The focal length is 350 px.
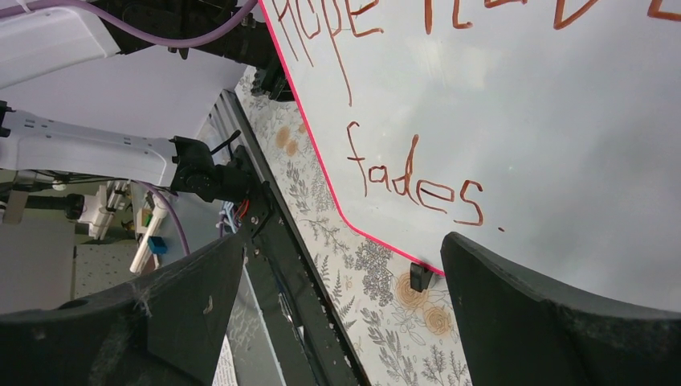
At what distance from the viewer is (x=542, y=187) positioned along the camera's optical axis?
0.20 m

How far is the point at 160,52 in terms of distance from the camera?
724 mm

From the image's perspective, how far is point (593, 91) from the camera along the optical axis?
0.493 feet

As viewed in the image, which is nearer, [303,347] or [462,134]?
[462,134]

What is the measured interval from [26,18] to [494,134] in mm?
458

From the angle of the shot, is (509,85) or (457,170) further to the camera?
(457,170)

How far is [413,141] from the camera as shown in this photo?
9.99 inches

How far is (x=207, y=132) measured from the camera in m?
0.84

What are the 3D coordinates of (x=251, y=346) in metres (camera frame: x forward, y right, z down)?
(0.552, -0.147, 0.238)

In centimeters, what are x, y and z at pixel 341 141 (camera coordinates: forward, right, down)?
(32.6, -0.2, -5.2)

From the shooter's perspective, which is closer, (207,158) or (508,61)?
(508,61)

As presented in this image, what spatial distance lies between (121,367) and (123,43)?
42.7cm

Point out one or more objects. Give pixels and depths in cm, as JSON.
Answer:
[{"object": "board", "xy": [562, 145], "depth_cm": 17.4}]

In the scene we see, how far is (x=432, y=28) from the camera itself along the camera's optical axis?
0.625ft

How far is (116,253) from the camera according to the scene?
2379 mm

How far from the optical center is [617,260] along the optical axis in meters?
0.19

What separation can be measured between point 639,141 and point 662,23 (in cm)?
4.8

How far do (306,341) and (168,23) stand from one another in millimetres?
422
